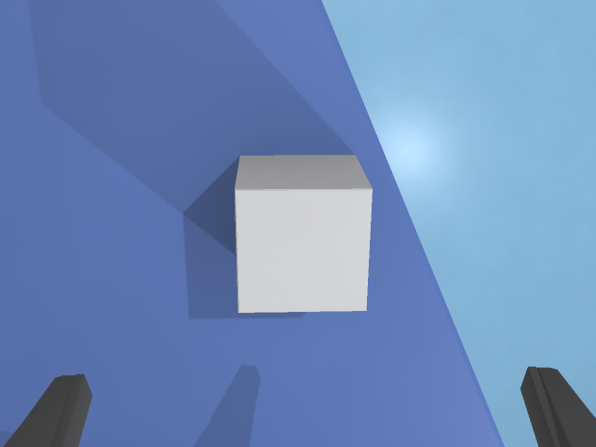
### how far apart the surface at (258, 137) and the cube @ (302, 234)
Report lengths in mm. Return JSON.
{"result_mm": 47}

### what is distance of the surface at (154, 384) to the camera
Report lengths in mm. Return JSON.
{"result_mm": 253}

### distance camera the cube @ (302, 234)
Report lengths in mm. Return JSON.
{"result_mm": 190}

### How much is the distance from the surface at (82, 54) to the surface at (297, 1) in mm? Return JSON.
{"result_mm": 72}

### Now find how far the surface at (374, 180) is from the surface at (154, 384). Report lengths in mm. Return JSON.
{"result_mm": 118}

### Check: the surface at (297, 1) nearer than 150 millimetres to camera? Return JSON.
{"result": false}

